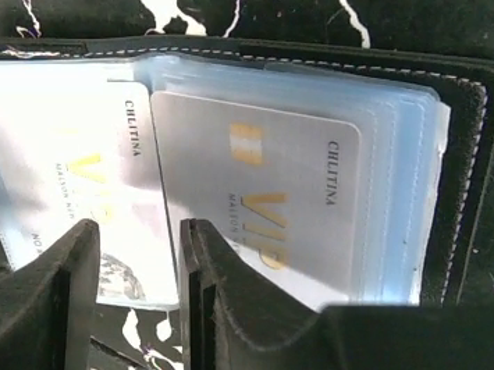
> With respect to the gripper, is the silver VIP card at (267, 174) located on the left or on the right?
right
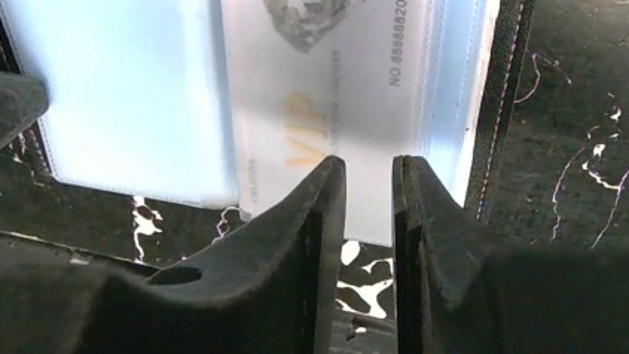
> With respect to the gripper, is the card holder at (128, 5) located on the left or on the right?
left
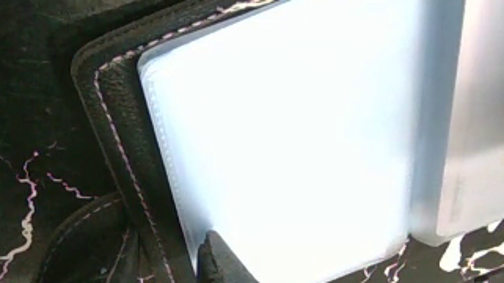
> With respect to the gripper, is the card holder at (107, 79) located on the left or on the right?
left
